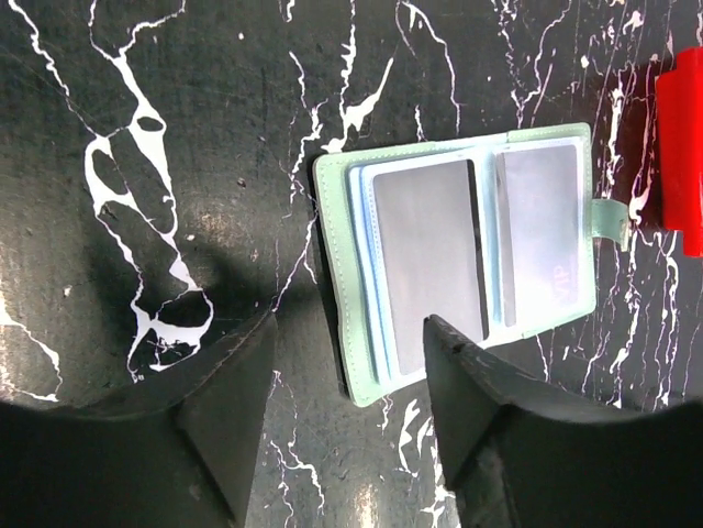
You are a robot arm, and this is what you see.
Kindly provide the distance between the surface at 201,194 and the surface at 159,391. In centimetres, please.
8.3 centimetres
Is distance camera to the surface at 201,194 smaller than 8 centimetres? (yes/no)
no
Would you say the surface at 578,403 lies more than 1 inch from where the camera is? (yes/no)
yes
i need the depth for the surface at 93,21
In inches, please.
4.9 inches
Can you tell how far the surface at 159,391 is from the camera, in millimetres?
79 millimetres
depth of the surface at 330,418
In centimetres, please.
18.0 centimetres
